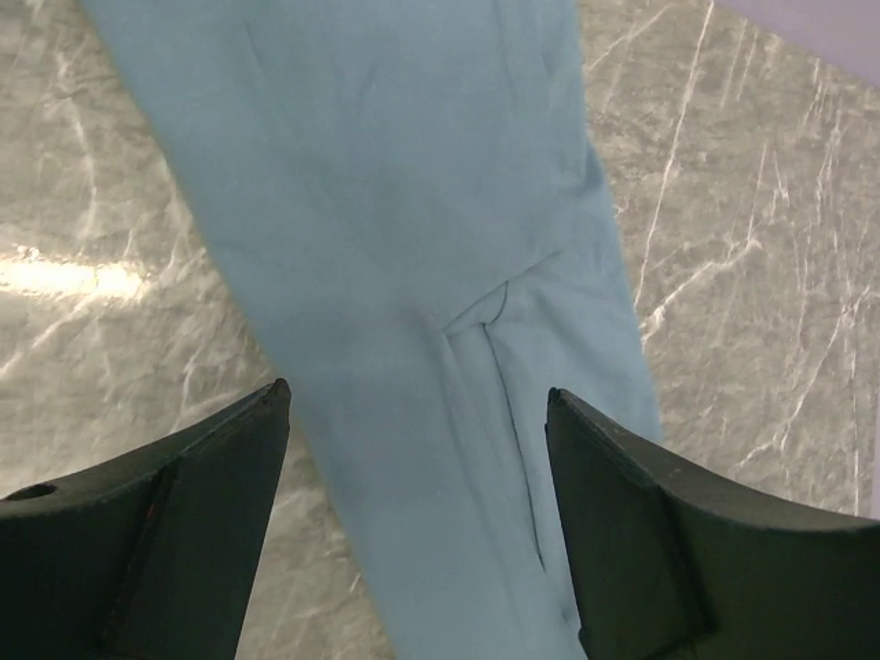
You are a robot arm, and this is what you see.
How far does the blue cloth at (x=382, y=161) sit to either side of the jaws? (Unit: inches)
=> 1.2in to the left
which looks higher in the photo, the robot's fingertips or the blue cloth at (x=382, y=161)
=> The blue cloth at (x=382, y=161)
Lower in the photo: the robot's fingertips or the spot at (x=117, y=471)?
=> The spot at (x=117, y=471)
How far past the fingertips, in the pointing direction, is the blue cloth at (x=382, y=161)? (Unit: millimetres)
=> Around 200mm
